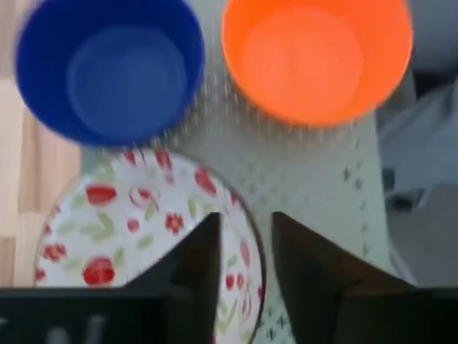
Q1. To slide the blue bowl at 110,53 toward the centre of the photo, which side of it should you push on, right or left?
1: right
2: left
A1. 2: left

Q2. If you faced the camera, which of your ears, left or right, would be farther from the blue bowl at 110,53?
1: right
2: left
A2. 2: left

